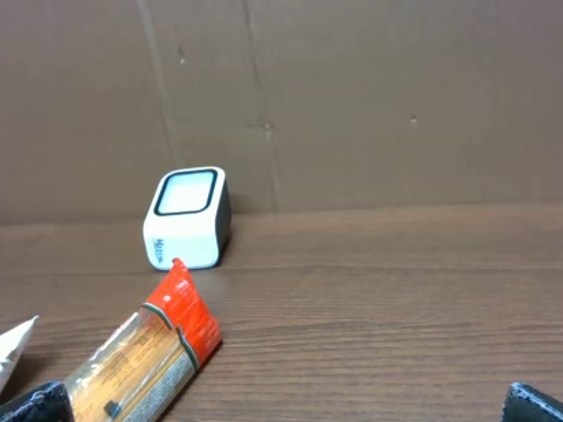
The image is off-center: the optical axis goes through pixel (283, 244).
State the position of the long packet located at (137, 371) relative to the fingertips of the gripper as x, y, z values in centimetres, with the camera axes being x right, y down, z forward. (-10.1, 5.3, 21.2)
